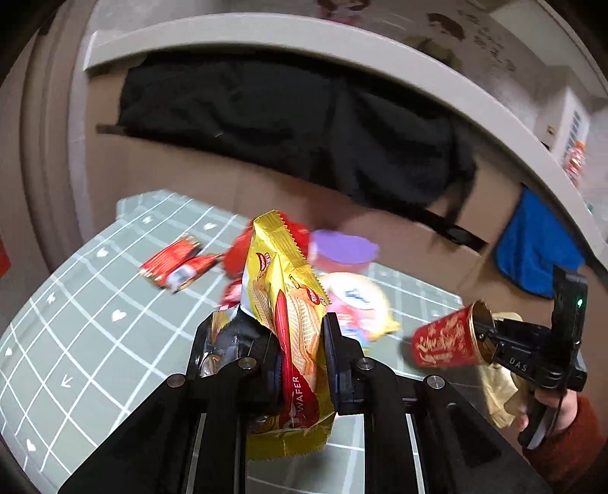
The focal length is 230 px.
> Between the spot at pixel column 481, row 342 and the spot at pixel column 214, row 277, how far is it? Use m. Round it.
0.31m or so.
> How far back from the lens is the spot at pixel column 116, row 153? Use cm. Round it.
About 36cm from the camera.
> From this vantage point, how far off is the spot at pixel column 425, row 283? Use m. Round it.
The camera is 0.38m from the spot at pixel column 425, row 283.
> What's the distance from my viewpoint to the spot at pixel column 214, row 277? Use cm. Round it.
I'd say 27cm.
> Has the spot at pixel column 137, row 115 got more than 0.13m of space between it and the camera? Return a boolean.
true
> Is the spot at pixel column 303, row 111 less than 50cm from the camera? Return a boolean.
true
